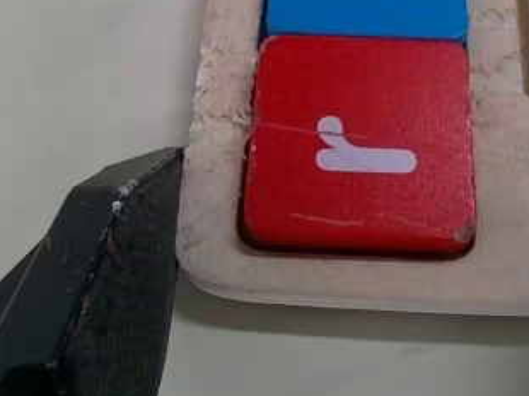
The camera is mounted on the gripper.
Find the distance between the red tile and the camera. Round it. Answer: roughly 4 inches
